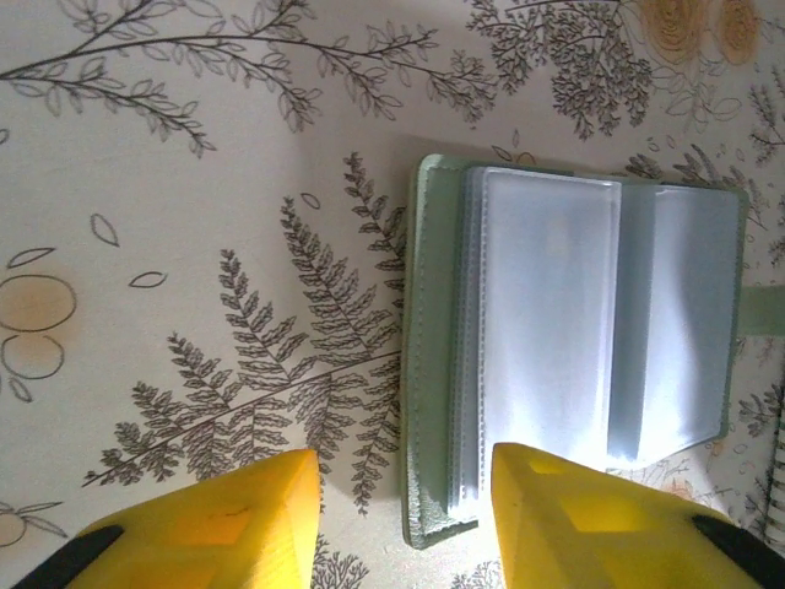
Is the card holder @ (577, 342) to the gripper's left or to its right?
The card holder @ (577, 342)? right.

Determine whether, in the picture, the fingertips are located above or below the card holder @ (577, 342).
In the picture, the fingertips are below the card holder @ (577, 342).

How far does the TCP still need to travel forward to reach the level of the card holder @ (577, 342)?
Still 0.052 m.

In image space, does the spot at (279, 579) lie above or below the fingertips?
In the shot, the spot at (279, 579) is below the fingertips.

